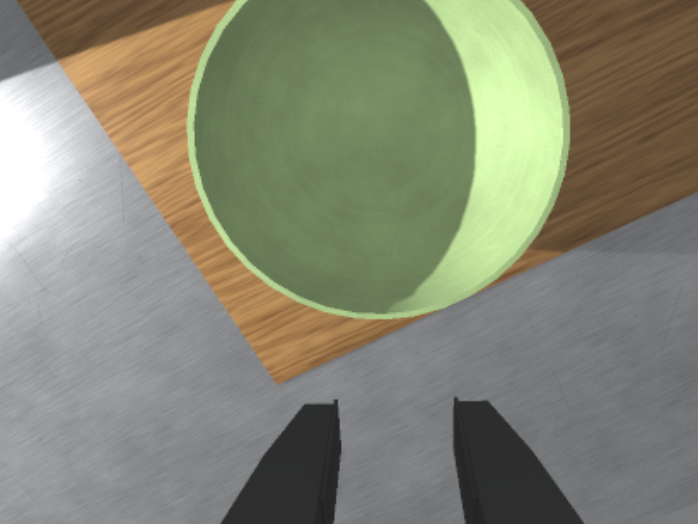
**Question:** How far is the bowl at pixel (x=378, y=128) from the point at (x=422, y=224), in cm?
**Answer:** As the crow flies, the bowl at pixel (x=378, y=128) to the point at (x=422, y=224) is 5.8cm.

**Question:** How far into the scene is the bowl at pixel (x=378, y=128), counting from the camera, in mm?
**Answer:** From where the picture was taken, the bowl at pixel (x=378, y=128) is about 271mm away.

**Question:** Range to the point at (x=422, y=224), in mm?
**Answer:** The estimated depth of the point at (x=422, y=224) from the camera is 280mm.

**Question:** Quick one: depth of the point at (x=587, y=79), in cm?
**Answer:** The estimated depth of the point at (x=587, y=79) from the camera is 25.9cm.

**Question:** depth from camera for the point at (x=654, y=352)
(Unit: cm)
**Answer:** From where the picture was taken, the point at (x=654, y=352) is about 32.5cm away.

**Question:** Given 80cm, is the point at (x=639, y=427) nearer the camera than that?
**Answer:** yes

